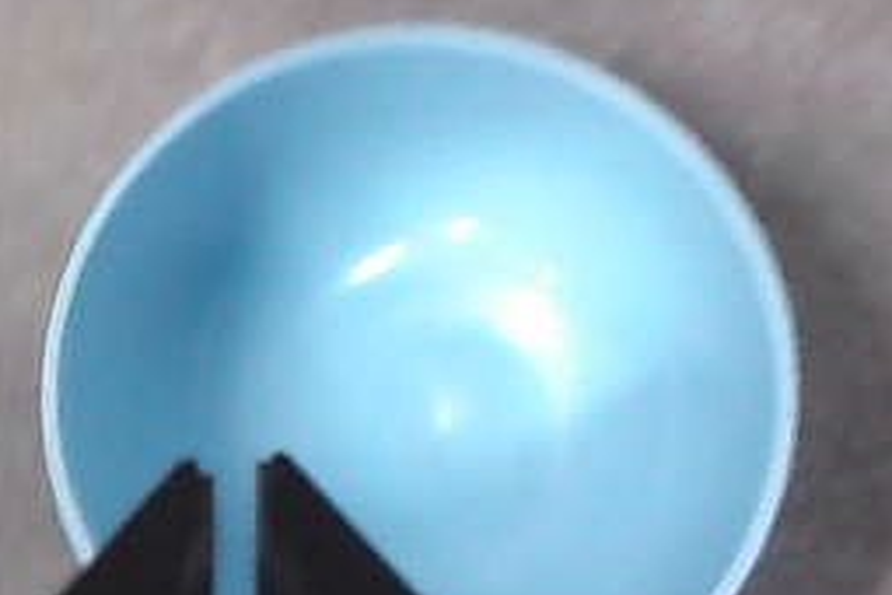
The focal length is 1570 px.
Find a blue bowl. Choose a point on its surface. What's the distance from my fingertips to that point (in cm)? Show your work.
Where the fingertips would meet: pixel (240, 506), depth ≈ 12.3 cm
Blue bowl: pixel (428, 264), depth ≈ 31.0 cm
Ahead = object depth - fingertip depth = 31.0 - 12.3 = 18.7 cm
Right of the fingertips ≈ 3.9 cm
Down from the fingertips ≈ -0.3 cm
Distance = √(ahead² + right² + down²) = √(18.7² + 3.9² + (-0.3)²) = 19.1 cm
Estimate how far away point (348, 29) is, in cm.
34.2
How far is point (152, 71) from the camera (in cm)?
34.9
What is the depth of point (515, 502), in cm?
29.1
